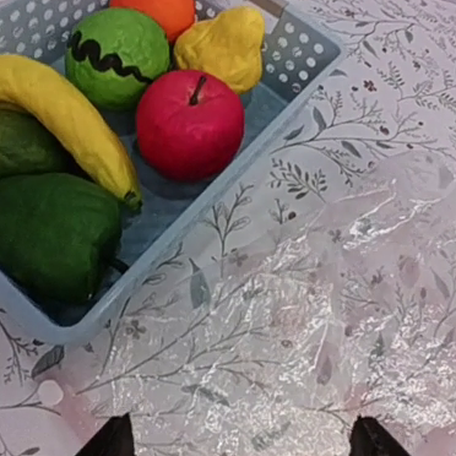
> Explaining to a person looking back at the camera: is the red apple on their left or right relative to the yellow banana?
left
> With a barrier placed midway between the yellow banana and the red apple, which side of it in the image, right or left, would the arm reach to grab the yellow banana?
left
